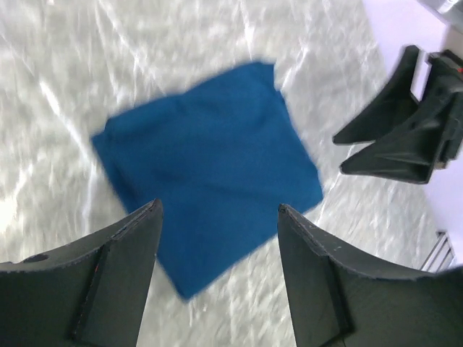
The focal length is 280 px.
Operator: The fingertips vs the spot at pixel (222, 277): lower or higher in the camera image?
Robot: higher
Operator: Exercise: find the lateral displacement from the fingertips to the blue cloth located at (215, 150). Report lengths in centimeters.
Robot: 1.3 cm to the left
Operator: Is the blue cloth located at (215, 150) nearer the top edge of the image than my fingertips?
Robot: yes
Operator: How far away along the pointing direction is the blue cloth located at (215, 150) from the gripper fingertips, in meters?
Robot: 0.154 m
